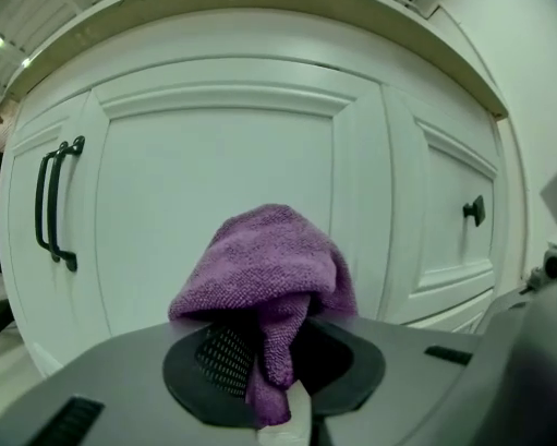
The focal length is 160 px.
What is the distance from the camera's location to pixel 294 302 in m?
0.080

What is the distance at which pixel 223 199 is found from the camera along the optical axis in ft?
0.353

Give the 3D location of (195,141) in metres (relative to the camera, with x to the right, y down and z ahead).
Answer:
(-0.059, -0.060, 0.104)

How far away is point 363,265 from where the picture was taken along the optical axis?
0.118 meters

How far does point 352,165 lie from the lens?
0.374 feet

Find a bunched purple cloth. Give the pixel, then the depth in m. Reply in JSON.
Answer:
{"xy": [269, 260], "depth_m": 0.079}

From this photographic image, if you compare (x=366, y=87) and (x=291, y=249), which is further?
(x=366, y=87)

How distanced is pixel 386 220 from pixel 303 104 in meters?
0.111

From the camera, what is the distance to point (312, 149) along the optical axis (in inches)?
4.45

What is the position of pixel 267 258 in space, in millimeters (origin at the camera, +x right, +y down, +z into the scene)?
(-5, 18, 80)

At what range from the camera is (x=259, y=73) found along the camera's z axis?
4.07 inches

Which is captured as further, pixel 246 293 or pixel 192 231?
pixel 192 231

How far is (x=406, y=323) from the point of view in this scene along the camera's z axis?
0.407 ft

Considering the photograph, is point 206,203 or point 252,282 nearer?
point 252,282

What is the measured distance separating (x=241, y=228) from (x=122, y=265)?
10.8cm

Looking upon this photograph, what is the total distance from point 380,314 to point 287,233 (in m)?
0.115

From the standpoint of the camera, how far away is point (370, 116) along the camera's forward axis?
114 millimetres

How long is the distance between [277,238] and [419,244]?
0.131m
